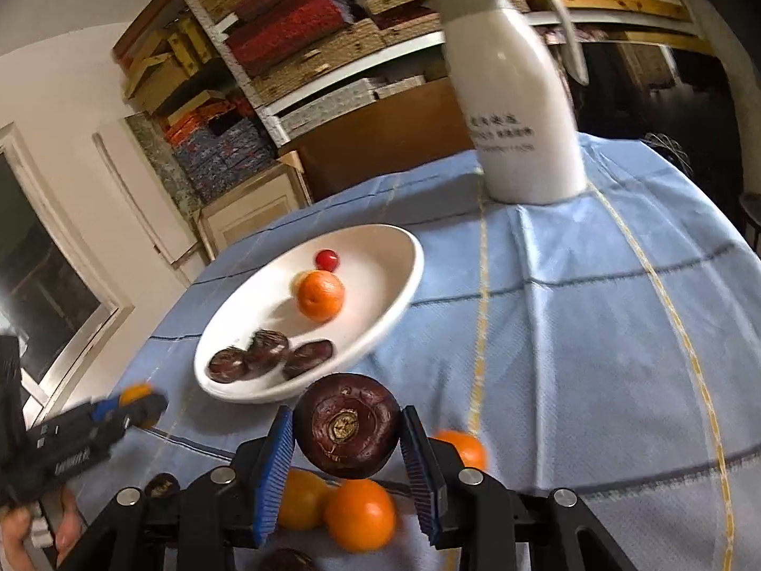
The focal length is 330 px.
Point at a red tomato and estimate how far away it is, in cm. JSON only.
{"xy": [326, 258], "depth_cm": 37.5}
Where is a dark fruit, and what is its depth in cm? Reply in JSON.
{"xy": [347, 414], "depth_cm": 11.5}
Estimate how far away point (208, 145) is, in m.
1.292
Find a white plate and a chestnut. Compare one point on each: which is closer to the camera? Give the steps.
White plate: pixel (379, 271), depth ≈ 34.1 cm
Chestnut: pixel (306, 357), depth ≈ 24.4 cm
Depths: 24.4 < 34.1
Closer: chestnut
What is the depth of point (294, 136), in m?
1.153
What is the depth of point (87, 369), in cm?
99.7
